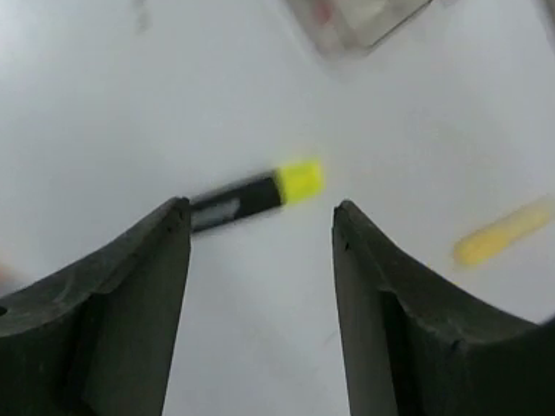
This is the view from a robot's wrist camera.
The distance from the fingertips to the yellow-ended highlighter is 10 inches.
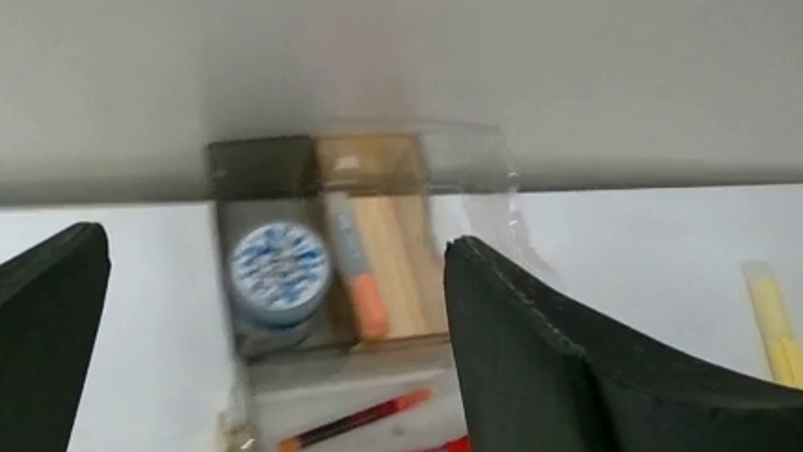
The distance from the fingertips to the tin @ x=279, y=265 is 12 inches.
